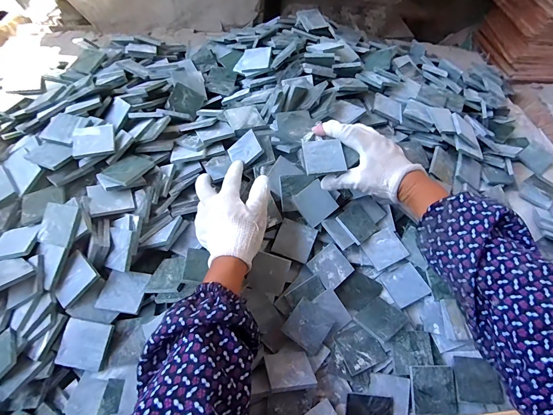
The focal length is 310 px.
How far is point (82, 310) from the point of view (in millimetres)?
377

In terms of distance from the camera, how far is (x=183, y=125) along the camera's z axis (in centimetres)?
49.1

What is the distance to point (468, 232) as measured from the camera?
0.29m

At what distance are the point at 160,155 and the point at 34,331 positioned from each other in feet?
0.86

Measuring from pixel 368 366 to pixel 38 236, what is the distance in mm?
425

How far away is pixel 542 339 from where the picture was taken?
224 mm

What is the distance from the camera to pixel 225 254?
0.33m

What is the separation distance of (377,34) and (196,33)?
0.48 metres

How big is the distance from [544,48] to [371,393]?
85.6cm

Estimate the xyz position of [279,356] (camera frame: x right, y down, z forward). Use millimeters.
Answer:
(5, 172, 352)

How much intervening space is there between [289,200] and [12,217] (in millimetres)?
360

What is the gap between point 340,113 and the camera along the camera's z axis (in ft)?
1.54

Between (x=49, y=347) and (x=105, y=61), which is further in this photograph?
(x=105, y=61)

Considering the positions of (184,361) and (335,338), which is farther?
(335,338)

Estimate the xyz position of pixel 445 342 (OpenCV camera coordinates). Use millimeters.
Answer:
(208, 165, 356)

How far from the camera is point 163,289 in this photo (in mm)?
378

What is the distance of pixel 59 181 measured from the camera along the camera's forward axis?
440 mm

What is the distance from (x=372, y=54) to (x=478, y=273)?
1.665 ft

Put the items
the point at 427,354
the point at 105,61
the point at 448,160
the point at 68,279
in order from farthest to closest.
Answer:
1. the point at 105,61
2. the point at 448,160
3. the point at 68,279
4. the point at 427,354

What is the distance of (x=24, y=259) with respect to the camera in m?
0.39

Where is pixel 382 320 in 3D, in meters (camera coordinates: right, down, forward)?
(0.132, 0.139, 0.368)

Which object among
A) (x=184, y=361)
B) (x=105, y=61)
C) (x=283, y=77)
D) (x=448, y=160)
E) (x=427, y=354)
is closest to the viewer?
(x=184, y=361)
